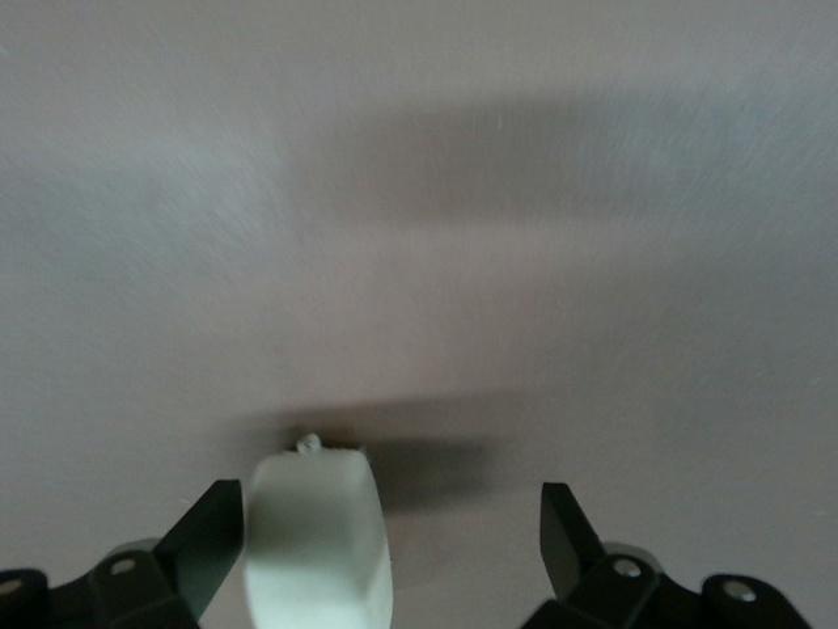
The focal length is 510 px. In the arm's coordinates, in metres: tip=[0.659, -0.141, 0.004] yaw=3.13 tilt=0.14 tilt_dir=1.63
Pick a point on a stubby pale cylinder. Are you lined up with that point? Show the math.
Stubby pale cylinder: pixel (318, 573)
Spot straight below the gripper: (391, 512)
Gap right in the image: about -0.018 m
Gap up in the image: about 0.002 m
Image right, in the arm's axes = (cos(yaw), sin(yaw)) = (cos(3.13), sin(3.13)) = (-1.000, 0.012)
Image up, in the arm's axes = (-sin(yaw), cos(yaw)) = (-0.012, -1.000)
Move = gap right * image right + gap up * image up = -0.018 * (-1.000, 0.012) + 0.002 * (-0.012, -1.000) = (0.018, -0.002) m
Goal = tip + move = (0.659, -0.141) + (0.018, -0.002) = (0.677, -0.143) m
Distance to move = sqrt(0.018^2 + (-0.002)^2) = 0.018 m
Lined up (within 0.02 m)? 0.018 < 0.02, so yes
